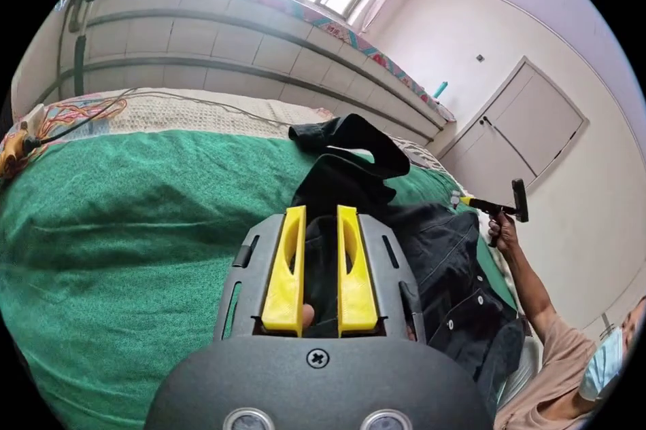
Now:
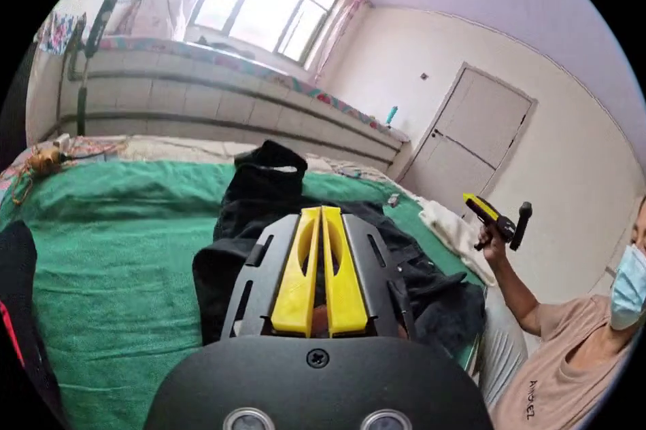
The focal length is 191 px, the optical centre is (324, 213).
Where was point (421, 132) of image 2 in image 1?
[469, 115]
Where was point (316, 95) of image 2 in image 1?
[372, 54]
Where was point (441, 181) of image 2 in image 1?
[480, 172]
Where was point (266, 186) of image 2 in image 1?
[355, 194]
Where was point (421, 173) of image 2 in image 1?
[462, 159]
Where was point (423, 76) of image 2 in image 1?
[479, 57]
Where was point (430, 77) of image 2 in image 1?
[486, 61]
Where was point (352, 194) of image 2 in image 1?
[426, 193]
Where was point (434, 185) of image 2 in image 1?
[473, 175]
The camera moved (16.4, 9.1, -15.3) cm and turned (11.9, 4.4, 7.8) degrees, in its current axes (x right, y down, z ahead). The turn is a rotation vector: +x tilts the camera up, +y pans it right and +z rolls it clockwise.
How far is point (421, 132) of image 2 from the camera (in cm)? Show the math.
In image 1: (469, 115)
Lens distortion: too large to triangulate
Depth ≈ 233.8 cm
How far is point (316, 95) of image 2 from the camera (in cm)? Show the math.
In image 1: (372, 54)
Lens distortion: too large to triangulate
Depth ≈ 134.5 cm
